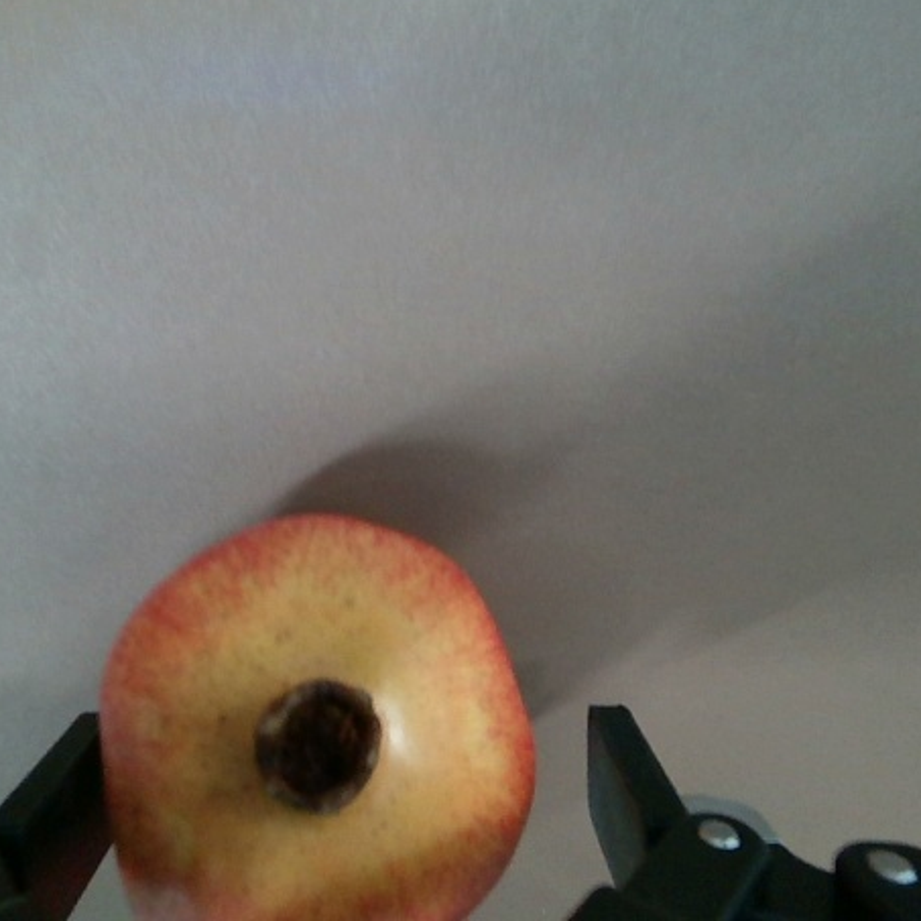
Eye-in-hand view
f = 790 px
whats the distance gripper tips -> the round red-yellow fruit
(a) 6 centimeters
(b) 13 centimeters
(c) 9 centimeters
(a) 6 centimeters
